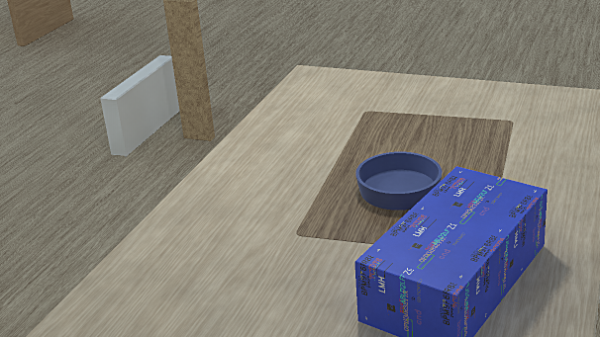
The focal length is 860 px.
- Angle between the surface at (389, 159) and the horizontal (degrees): 79
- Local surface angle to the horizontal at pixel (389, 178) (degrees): 0
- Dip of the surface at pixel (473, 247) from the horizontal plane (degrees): 0
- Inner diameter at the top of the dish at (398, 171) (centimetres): 11.0
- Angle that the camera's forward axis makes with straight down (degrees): 61
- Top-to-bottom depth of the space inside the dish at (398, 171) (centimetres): 2.5
